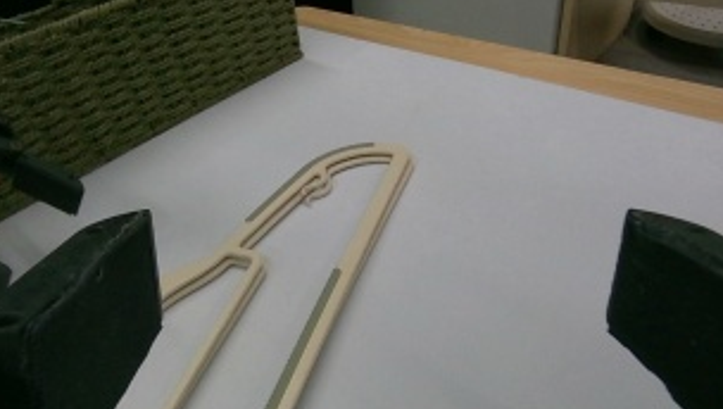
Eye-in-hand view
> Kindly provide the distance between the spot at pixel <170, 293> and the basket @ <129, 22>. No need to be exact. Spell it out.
Twenty-four centimetres.
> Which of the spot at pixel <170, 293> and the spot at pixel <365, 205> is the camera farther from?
The spot at pixel <365, 205>.
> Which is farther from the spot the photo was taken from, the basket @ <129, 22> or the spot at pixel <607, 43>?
The spot at pixel <607, 43>.
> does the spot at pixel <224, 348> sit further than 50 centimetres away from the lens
No.
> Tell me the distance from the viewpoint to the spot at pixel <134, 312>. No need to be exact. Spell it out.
Eight centimetres.
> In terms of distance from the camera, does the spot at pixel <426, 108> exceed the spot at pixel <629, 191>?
Yes.
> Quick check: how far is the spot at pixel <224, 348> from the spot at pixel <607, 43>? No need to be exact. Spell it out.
One hundred eighty-four centimetres.
